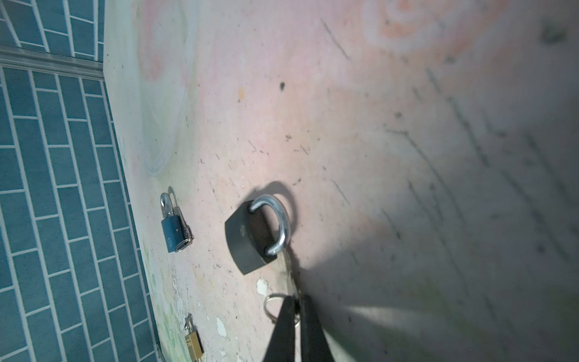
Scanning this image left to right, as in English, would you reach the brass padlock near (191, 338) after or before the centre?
before
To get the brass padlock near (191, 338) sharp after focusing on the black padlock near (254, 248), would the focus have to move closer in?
no
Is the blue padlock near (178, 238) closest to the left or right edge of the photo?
left
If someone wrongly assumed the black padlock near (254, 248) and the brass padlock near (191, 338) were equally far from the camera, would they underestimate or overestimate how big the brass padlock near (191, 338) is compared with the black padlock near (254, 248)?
underestimate
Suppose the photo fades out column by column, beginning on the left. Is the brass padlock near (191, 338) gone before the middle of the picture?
yes
